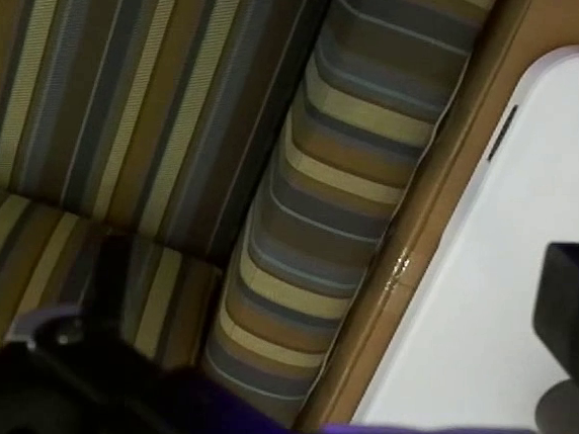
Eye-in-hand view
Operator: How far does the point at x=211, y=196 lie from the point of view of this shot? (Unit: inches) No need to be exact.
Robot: 39
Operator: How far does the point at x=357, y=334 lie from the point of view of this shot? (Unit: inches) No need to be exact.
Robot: 33
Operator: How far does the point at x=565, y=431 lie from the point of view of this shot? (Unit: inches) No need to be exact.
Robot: 29
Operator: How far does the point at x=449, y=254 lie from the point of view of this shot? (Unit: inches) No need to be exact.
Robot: 29
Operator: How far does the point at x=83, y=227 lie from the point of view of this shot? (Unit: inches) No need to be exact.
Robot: 38
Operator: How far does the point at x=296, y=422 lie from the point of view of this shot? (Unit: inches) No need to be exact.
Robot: 35
